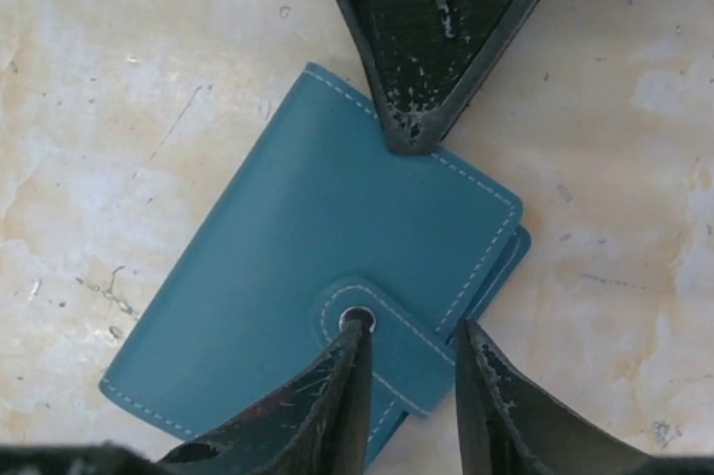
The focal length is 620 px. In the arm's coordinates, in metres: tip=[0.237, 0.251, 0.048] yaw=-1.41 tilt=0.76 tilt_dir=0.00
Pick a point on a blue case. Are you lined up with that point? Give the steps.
Blue case: pixel (347, 226)
Going straight down, the gripper lands at: (404, 319)
Gap right in the picture ≈ -0.014 m
Gap up in the picture ≈ 0.025 m
Picture right, in the arm's axes = (cos(yaw), sin(yaw)) = (cos(-1.41), sin(-1.41)) = (0.160, -0.987)
Picture up, in the arm's axes = (-sin(yaw), cos(yaw)) = (0.987, 0.160)
Move = gap right × picture right + gap up × picture up = -0.014 × (0.160, -0.987) + 0.025 × (0.987, 0.160) = (0.022, 0.018) m
New position = tip + move = (0.237, 0.251) + (0.022, 0.018) = (0.259, 0.269) m
Distance to move = √(0.022² + 0.018²) = 0.028 m
Lined up (within 0.02 m)? 0.028 ≥ 0.02, so no
